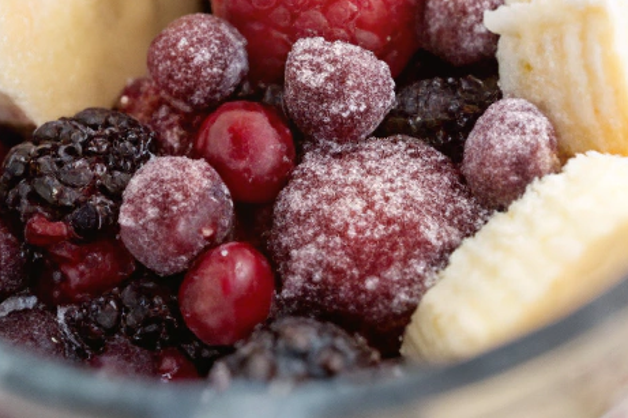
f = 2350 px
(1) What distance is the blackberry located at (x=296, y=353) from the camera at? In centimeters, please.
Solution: Looks like 18.1 centimeters.
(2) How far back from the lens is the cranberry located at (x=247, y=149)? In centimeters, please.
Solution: About 19.8 centimeters.
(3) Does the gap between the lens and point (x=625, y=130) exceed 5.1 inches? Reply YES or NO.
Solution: YES
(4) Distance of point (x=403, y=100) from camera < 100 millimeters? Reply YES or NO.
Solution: NO
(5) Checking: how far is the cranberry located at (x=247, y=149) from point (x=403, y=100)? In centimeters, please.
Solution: Approximately 1.5 centimeters.
